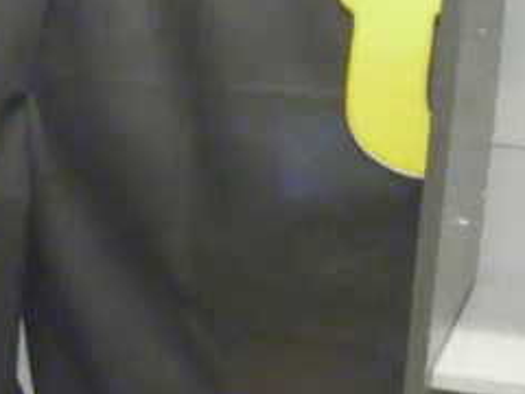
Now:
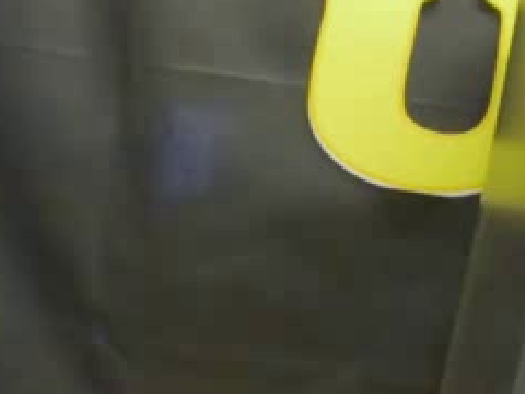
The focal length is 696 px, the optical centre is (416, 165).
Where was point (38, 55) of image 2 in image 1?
[125, 86]
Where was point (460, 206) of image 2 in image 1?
hidden
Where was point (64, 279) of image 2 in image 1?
[159, 270]
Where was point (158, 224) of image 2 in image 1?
[232, 220]
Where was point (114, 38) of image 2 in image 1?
[186, 67]
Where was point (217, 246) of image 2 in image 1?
[281, 236]
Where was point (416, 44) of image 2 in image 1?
[435, 52]
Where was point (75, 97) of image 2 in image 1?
[158, 118]
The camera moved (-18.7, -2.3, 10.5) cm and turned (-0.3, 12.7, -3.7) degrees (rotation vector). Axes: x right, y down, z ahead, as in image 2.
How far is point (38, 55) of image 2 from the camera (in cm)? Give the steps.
Same point in image 1: (125, 86)
Lens distortion: too large to triangulate
Depth by eye ≈ 87.4 cm
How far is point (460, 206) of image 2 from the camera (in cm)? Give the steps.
Same point in image 1: hidden, so can't triangulate
Depth by eye ≈ 90.3 cm
